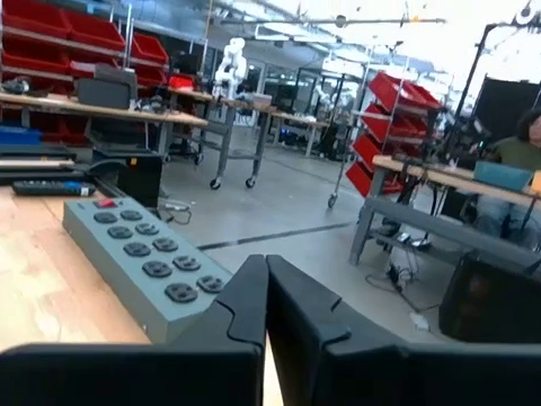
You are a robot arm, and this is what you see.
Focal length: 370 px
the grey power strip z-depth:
15.3 inches
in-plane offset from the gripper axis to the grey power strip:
3.2 inches left and 6.0 inches down
